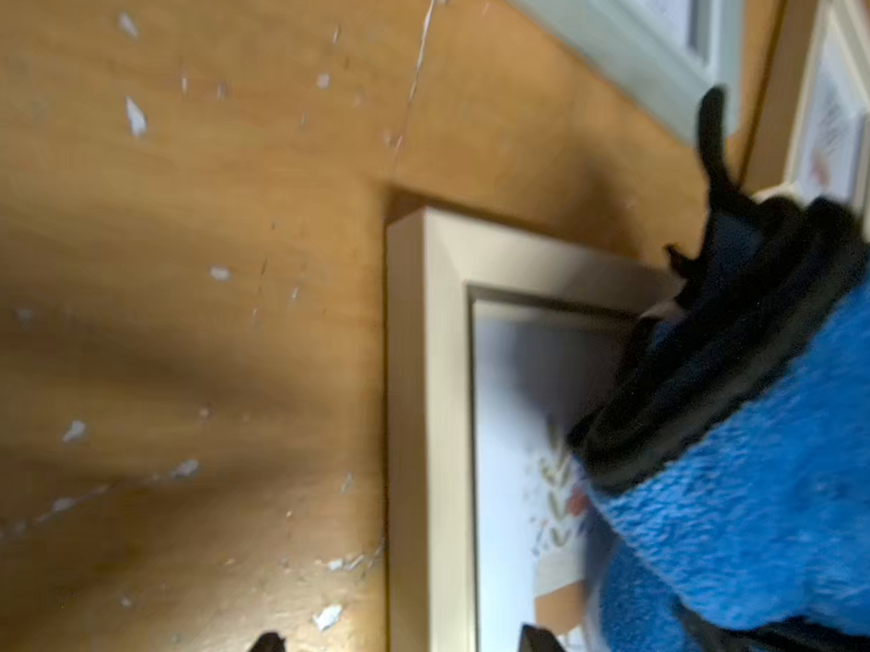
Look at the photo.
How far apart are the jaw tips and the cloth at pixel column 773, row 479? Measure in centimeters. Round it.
9 centimeters
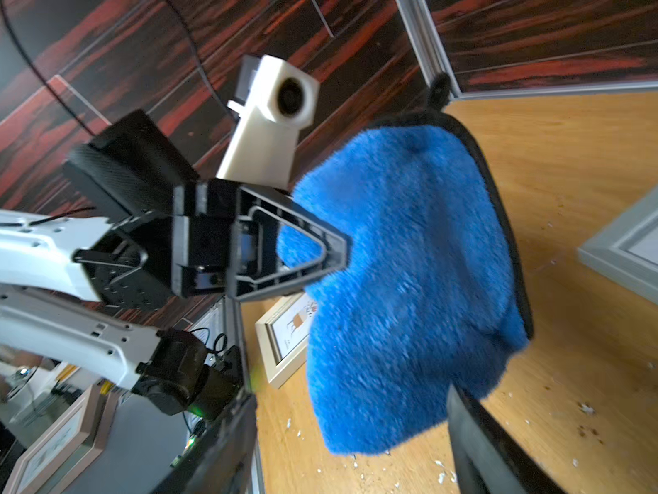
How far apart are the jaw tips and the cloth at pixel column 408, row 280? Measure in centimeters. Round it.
5 centimeters
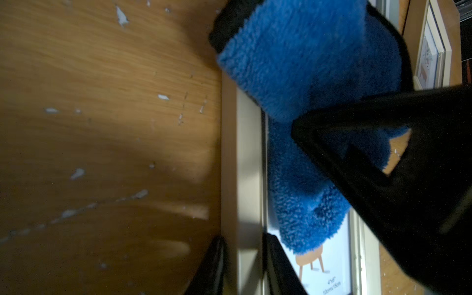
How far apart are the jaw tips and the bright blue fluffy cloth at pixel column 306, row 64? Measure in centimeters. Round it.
10 centimeters
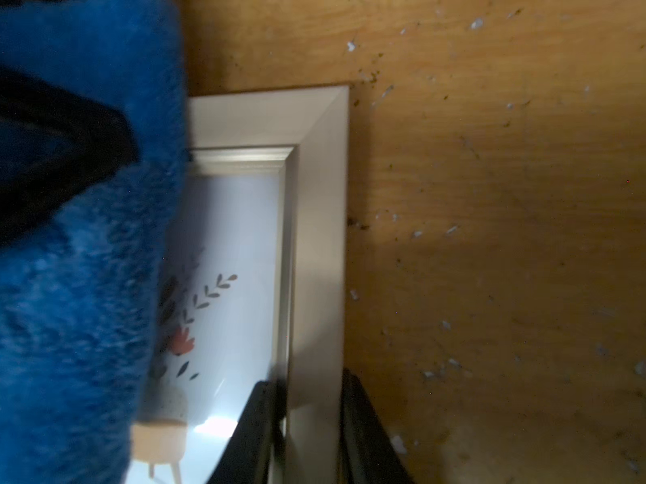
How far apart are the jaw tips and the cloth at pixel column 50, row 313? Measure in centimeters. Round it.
8 centimeters
